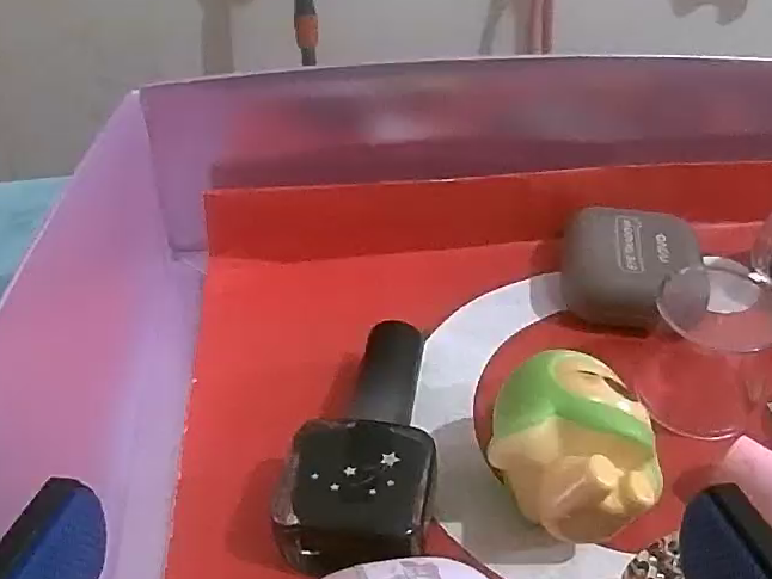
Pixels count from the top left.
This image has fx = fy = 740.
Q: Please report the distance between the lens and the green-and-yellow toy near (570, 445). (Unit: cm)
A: 15.1 centimetres, roughly.
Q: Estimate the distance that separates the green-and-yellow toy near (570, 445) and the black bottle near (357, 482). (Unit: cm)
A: ~4.7 centimetres
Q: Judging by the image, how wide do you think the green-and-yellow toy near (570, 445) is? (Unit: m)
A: Maybe 0.035 metres.
